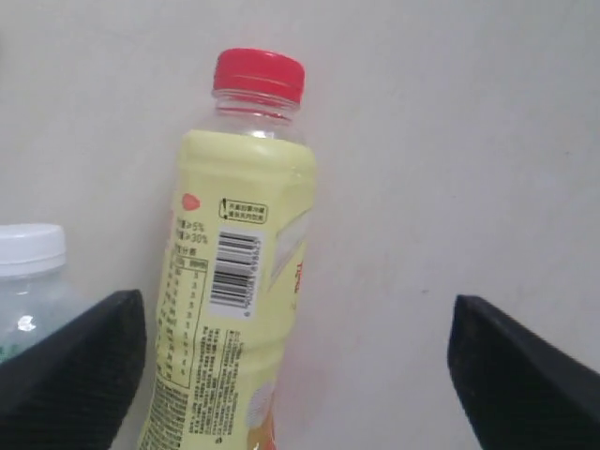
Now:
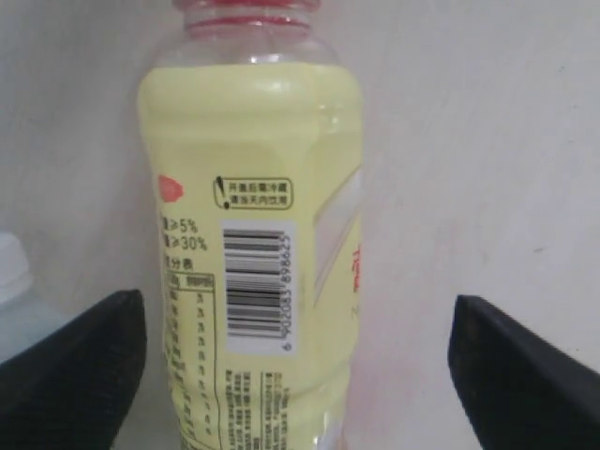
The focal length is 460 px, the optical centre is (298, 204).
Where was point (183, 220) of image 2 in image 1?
[195, 223]
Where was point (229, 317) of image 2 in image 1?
[212, 290]
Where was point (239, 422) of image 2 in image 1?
[205, 365]
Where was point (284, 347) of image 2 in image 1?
[245, 314]
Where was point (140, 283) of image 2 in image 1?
[141, 275]
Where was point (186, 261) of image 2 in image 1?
[191, 249]
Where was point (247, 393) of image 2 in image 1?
[215, 343]
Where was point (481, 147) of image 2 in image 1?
[396, 215]
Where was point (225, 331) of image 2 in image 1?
[208, 299]
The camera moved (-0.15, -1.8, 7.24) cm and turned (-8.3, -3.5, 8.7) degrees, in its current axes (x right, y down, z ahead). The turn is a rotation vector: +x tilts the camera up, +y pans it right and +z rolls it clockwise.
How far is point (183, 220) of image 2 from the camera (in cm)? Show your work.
Match in image 1: (195, 223)
Lens distortion: small
Corrected for the turn = (195, 223) rotated by (8.3, 3.5, -8.7) degrees = (223, 170)
Parallax in y = 170 - 220 = -50 px
Pixels from centre = 170 - 204 = -34 px
Depth = (focal length * move down - pixels from centre * move ahead) / parallax = (460 * (-1.8) - (-34) * 7.24) / (-50) = (-828 - (-246.16)) / (-50) = -581.84 / (-50) = 11.6 cm
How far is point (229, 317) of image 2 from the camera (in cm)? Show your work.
Match in image 1: (212, 290)
Lens distortion: small
Corrected for the turn = (212, 290) rotated by (8.3, 3.5, -8.7) degrees = (251, 232)
Parallax in y = 232 - 317 = -85 px
Pixels from centre = 232 - 204 = 28 px
Depth = (focal length * move down - pixels from centre * move ahead) / parallax = (460 * (-1.8) - 28 * 7.24) / (-85) = (-828 - 202.72) / (-85) = -1030.72 / (-85) = 12.1 cm
